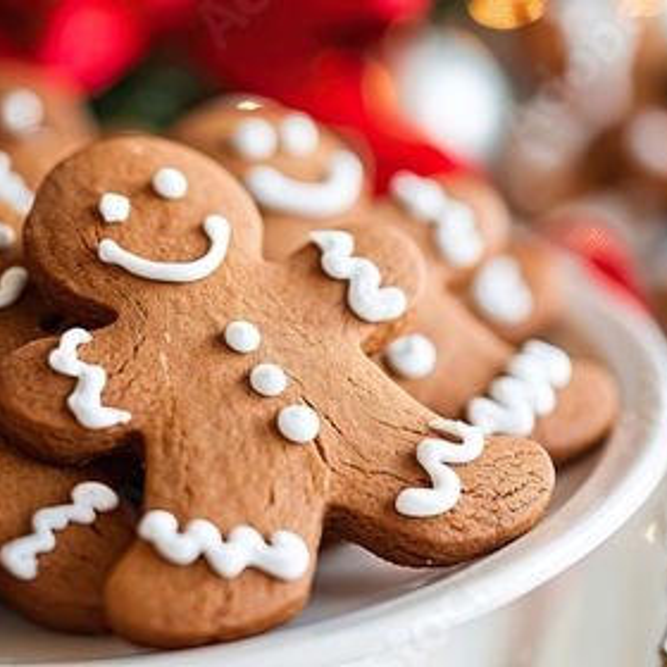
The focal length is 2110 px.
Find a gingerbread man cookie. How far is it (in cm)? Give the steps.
Location: (239, 394)
Opposite edges: (39, 203), (458, 560)
Apparent size = sqrt((458 - 39)^2 + (560 - 203)^2) = 550 px
Real size ≈ 9.4 cm
Depth = focal length * real size / apparent size = 2110 * 9.4 / 550 = 36.1 cm
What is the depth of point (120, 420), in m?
0.350
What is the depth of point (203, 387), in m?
0.358
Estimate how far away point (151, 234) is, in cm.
37.5
